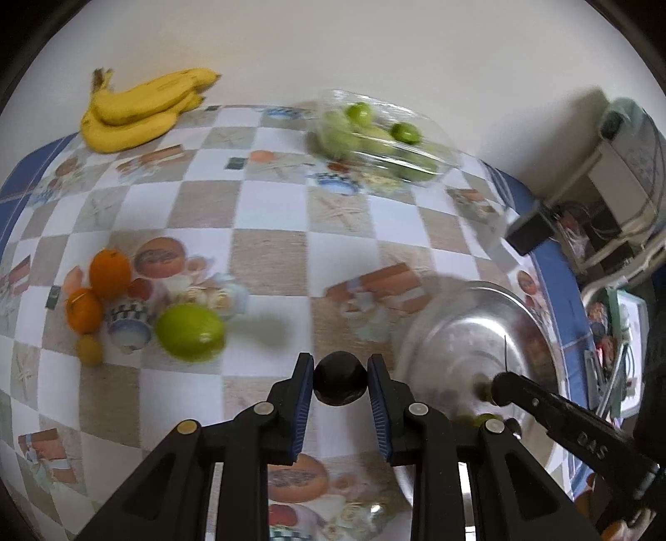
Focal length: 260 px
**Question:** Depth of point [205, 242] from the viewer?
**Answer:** Somewhere near 195mm.

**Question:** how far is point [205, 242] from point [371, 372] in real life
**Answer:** Just about 173mm.

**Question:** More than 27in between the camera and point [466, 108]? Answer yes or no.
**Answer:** no

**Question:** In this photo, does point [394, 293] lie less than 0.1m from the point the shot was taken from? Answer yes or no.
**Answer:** no

